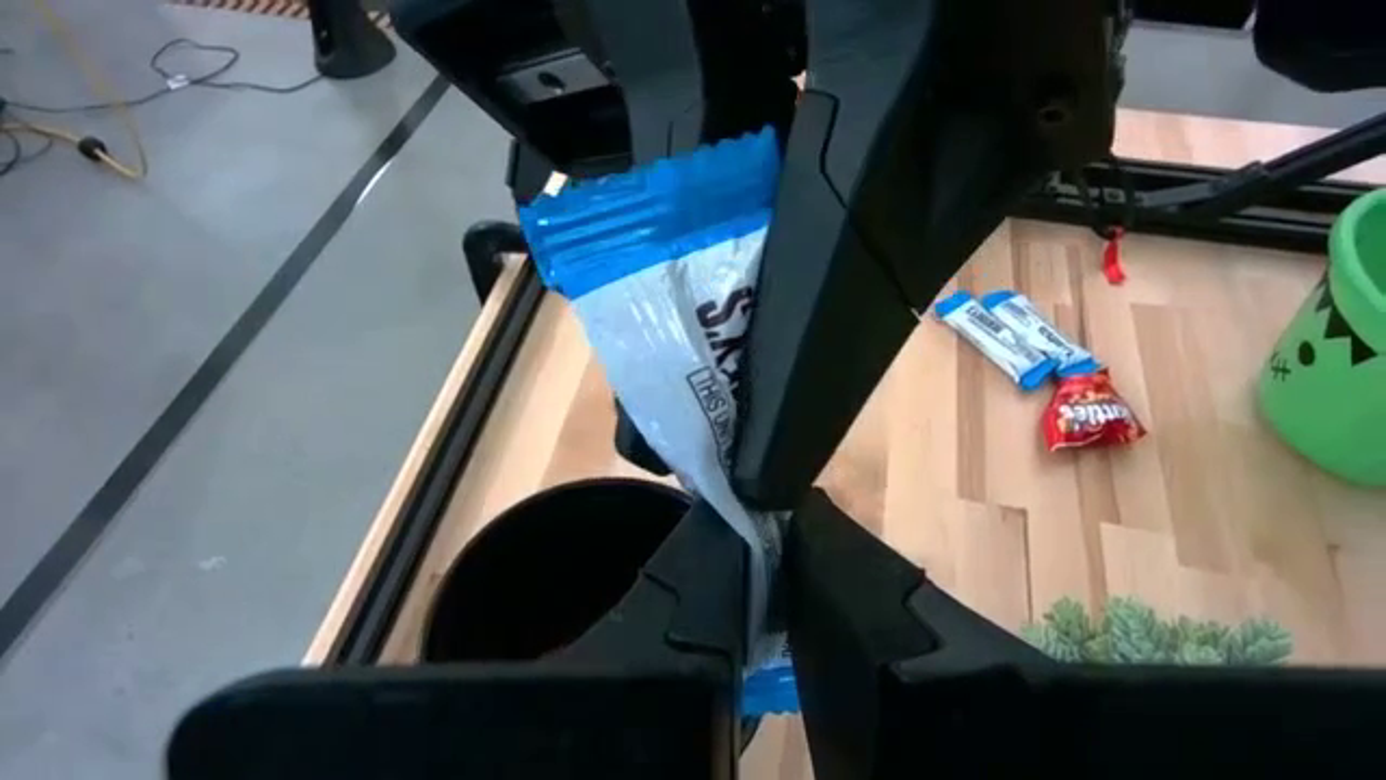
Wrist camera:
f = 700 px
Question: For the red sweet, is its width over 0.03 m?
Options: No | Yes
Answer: Yes

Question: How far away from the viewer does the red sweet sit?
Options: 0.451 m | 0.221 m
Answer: 0.451 m

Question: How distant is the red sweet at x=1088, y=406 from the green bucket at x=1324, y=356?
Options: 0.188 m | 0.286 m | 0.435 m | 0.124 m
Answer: 0.124 m

